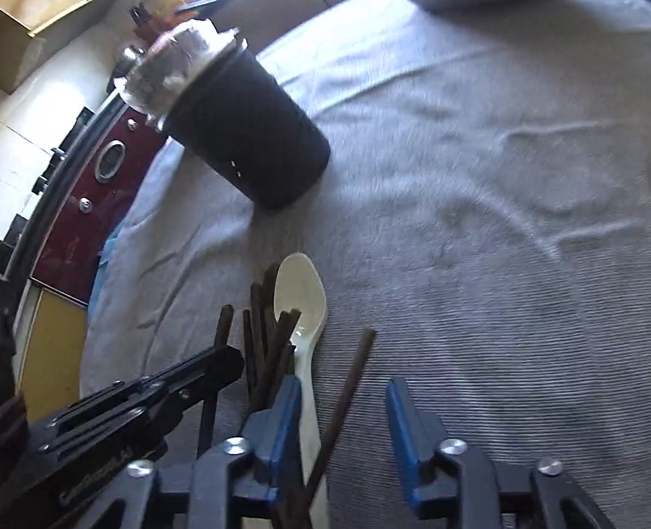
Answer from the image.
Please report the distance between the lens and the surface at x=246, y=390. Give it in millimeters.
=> about 173 mm
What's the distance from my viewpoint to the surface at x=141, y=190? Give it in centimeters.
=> about 50.8 cm
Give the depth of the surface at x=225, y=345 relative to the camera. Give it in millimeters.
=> about 161 mm
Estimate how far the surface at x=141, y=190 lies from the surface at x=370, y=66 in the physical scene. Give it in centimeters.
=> about 44.1 cm
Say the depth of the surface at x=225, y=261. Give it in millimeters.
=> about 242 mm
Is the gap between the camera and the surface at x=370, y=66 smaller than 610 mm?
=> yep
